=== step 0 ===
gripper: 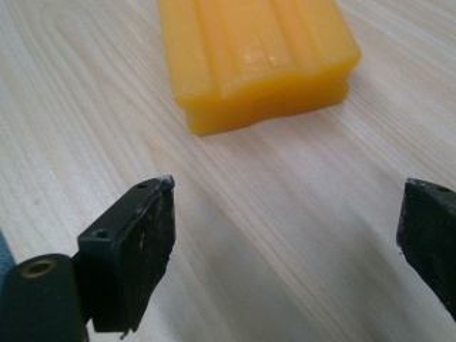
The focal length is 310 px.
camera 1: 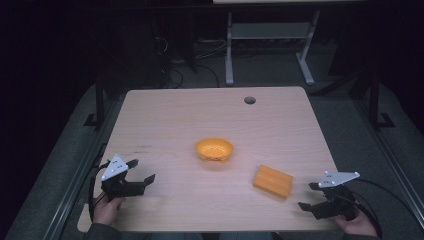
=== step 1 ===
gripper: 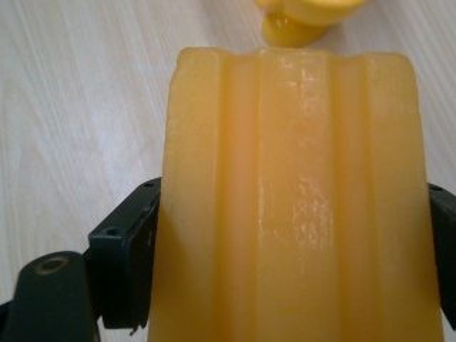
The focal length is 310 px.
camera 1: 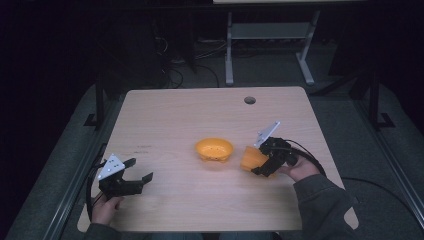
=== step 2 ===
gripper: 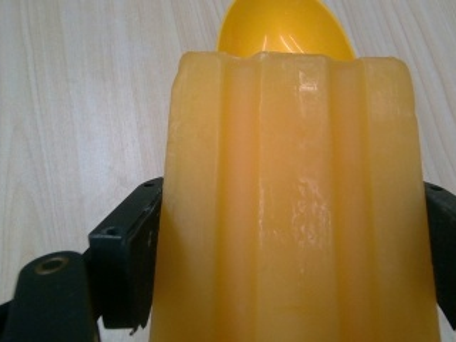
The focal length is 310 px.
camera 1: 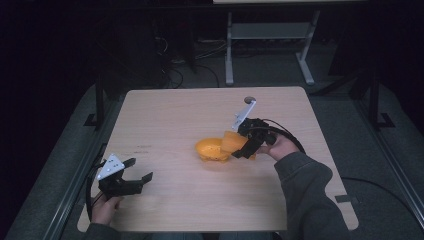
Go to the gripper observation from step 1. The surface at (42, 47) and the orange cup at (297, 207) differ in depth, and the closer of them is the orange cup at (297, 207).
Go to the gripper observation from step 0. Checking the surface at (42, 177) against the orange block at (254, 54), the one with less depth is the orange block at (254, 54).
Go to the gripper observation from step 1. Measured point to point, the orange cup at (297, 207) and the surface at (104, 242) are 4.3 cm apart.
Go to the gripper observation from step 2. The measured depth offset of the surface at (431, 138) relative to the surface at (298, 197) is 13.3 cm.
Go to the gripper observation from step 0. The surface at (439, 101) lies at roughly 13.6 cm from the camera.
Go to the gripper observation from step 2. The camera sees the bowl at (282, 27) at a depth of 18.1 cm.
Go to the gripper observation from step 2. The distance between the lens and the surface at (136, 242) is 6.8 cm.
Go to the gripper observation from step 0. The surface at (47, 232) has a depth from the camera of 13.6 cm.
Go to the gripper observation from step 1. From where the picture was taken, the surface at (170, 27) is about 19.1 cm away.
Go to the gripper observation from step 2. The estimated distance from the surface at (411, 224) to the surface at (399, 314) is 2.1 cm.
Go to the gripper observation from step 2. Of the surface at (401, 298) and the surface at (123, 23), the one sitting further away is the surface at (123, 23).
